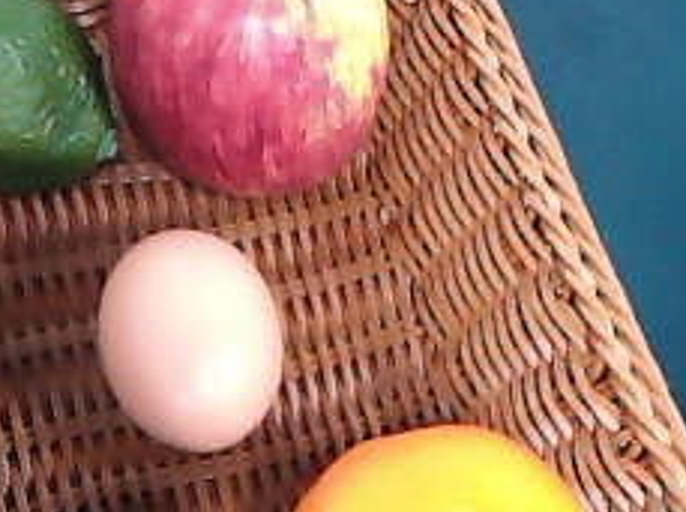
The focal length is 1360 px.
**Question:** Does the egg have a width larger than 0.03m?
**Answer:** Yes.

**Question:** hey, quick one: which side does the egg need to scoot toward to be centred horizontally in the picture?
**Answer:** Right.

